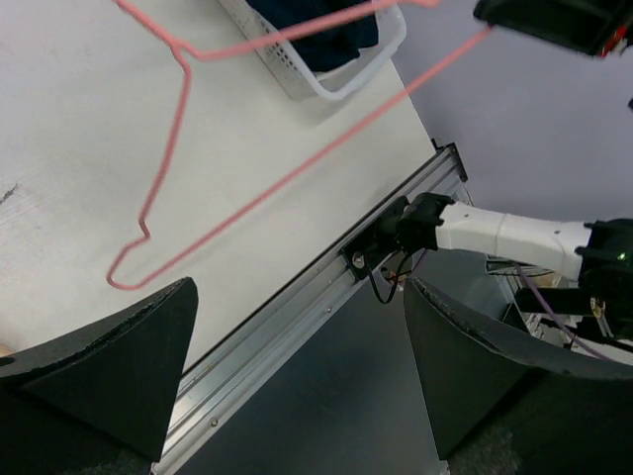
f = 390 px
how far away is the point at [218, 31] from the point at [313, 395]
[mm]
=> 584 mm
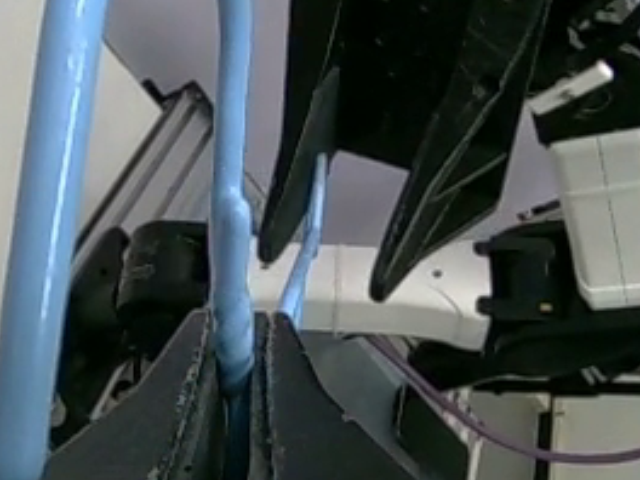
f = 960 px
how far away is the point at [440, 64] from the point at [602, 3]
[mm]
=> 115 mm
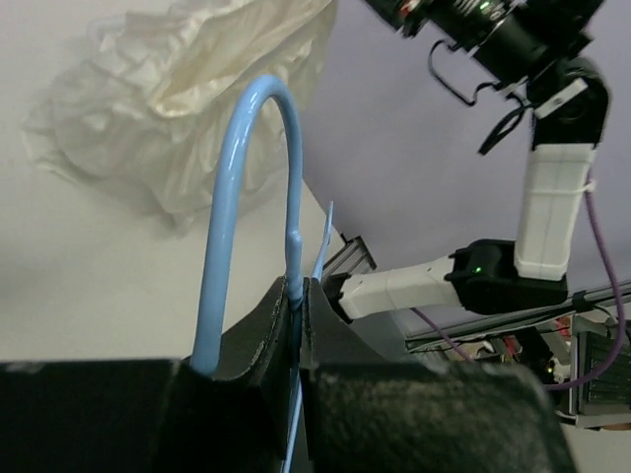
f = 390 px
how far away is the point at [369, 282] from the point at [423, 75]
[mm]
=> 427 mm
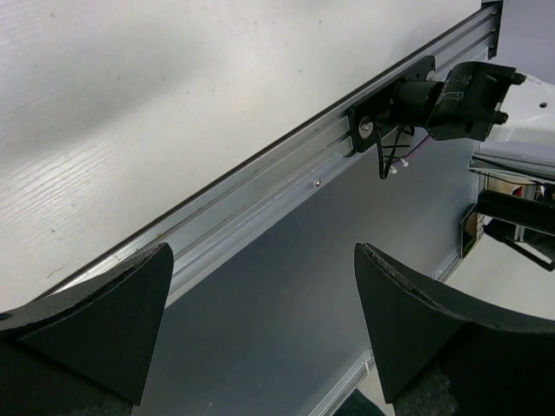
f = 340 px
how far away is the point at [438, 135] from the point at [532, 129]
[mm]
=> 103 mm
